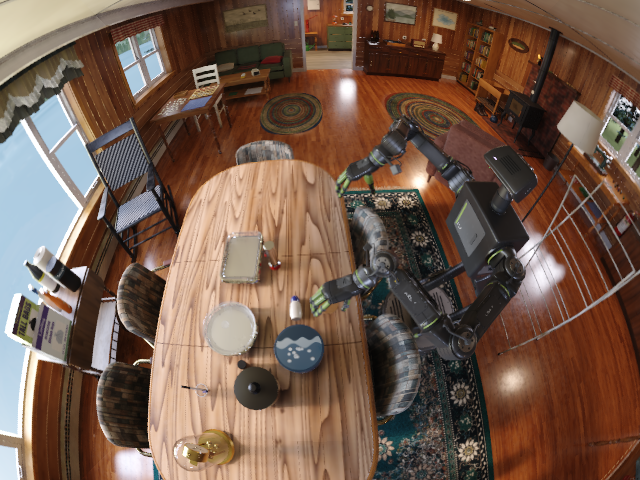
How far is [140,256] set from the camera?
85.09 inches

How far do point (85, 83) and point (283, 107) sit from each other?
3034 millimetres

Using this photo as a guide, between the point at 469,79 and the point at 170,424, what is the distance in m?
7.35

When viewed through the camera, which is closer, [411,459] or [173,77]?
[411,459]

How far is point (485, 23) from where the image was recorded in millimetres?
3496

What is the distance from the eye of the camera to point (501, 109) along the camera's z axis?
12.932ft

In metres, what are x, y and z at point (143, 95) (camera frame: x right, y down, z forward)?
(-2.451, -2.007, 2.572)

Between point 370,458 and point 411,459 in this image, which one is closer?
point 370,458

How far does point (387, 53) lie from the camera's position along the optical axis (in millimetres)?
4394

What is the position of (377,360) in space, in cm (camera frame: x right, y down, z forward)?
(29.1, 61.1, 118.1)

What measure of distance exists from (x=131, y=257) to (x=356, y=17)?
5.99 metres

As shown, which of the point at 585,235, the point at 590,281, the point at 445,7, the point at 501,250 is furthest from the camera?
the point at 445,7

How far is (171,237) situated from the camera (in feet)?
7.52

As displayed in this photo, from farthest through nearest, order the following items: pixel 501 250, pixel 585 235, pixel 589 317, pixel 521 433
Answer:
pixel 585 235, pixel 589 317, pixel 521 433, pixel 501 250

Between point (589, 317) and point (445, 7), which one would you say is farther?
point (445, 7)

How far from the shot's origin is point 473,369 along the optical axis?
1496 millimetres

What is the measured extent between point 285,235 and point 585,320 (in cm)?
308.2

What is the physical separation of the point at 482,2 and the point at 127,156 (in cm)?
587.8

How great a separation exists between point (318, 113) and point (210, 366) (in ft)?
12.23

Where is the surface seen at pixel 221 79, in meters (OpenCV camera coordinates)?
(-1.782, -2.904, 3.777)

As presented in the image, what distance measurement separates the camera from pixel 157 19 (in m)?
2.29

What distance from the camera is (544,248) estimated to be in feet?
6.87

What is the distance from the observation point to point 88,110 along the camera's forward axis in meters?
1.62
